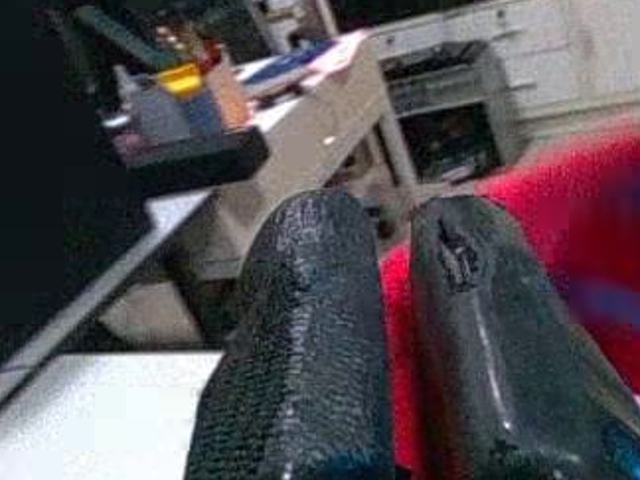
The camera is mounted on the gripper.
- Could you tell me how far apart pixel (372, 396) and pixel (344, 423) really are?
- About 0.4 centimetres, straight-line.
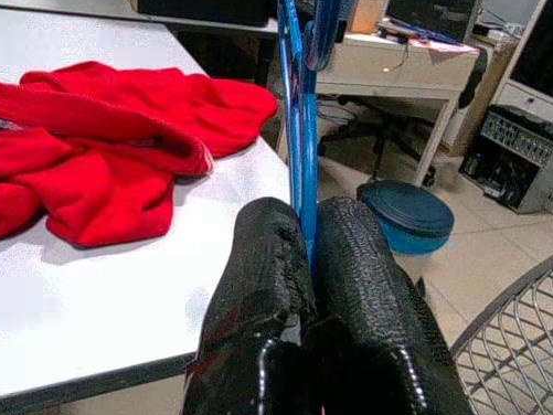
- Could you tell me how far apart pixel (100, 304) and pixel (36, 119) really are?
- About 16.5 centimetres, straight-line.
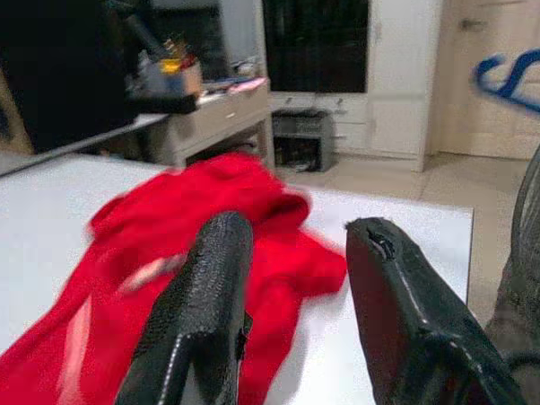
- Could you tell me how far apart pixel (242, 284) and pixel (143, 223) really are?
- About 31.2 centimetres, straight-line.
